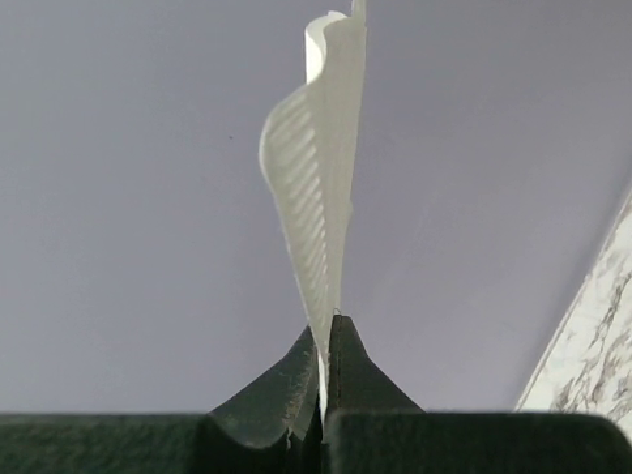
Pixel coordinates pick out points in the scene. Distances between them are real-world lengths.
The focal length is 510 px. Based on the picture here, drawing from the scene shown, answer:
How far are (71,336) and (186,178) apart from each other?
0.776 feet

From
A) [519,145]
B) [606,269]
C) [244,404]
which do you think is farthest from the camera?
[519,145]

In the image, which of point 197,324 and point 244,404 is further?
point 197,324

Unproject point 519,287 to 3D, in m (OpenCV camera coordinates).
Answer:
(0.276, 0.069, 0.675)

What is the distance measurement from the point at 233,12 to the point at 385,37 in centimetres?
19.1

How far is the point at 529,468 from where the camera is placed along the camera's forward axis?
0.030m

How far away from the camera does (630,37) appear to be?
679 millimetres

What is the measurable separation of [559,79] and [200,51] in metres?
0.467

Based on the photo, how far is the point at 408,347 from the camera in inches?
26.35

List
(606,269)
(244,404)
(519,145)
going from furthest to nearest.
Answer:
(519,145)
(606,269)
(244,404)

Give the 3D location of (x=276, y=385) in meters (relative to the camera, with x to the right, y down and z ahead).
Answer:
(-0.007, 0.027, 0.093)

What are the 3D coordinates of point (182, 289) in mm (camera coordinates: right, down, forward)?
(-163, 65, 639)

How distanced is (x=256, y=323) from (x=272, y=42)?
1.129 feet

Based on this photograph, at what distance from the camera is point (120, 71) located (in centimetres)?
62.5

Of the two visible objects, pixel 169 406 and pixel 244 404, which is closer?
pixel 244 404

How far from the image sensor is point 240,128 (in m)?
0.635

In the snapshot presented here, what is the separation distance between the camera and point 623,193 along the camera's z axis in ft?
2.200

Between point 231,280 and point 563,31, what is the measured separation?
1.798 feet

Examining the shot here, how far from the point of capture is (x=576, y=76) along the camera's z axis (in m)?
0.676

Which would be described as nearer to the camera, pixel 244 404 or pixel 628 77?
pixel 244 404

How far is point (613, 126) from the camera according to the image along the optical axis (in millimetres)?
679

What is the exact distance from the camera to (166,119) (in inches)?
24.79

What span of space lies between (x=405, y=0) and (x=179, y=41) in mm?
287
